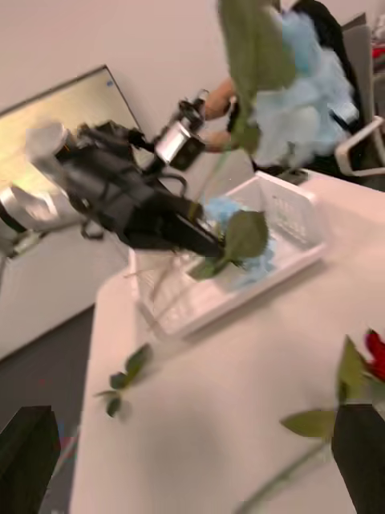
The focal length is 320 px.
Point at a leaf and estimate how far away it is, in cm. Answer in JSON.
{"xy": [312, 423], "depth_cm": 36.2}
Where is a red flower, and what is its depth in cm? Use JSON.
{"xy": [372, 340], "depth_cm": 34.5}
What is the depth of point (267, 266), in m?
0.581
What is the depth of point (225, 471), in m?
0.368
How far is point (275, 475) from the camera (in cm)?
34.0
